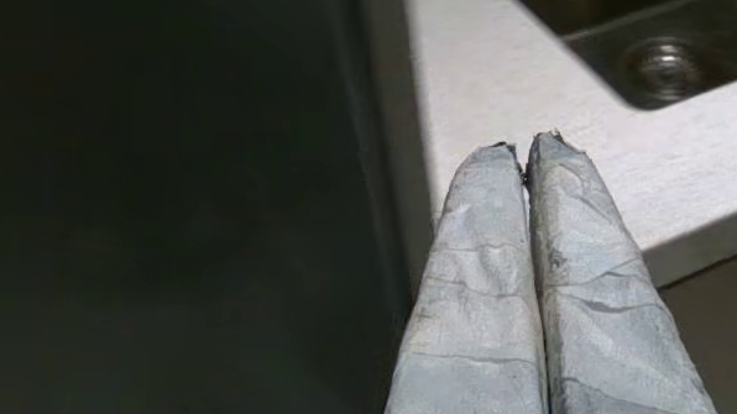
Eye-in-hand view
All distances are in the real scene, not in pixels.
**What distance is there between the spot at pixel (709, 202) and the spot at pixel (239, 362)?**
About 30.6 cm.

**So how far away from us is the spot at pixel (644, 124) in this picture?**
Maybe 49.7 cm.

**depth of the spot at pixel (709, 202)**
Roughly 44.1 cm from the viewpoint.

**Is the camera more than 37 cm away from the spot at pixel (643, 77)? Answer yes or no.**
yes

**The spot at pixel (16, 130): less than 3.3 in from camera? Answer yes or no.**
no

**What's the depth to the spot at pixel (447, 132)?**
Depth: 51.7 cm.

